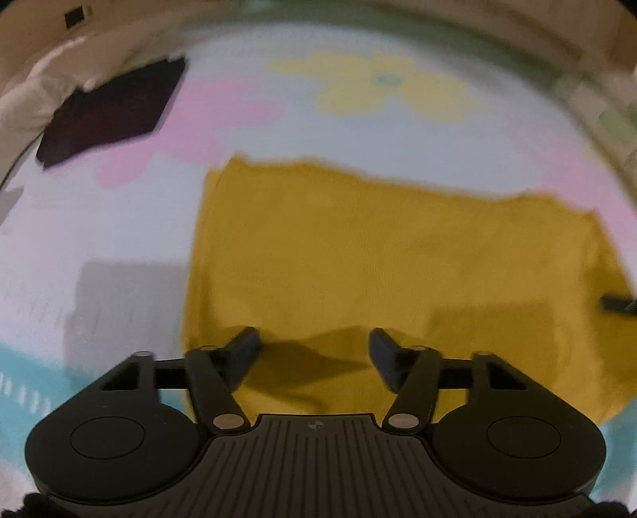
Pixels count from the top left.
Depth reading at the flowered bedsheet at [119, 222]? 20.7 cm.
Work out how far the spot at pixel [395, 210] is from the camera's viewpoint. 22.5 cm.
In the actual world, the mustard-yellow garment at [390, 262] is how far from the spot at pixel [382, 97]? 27.7 cm.
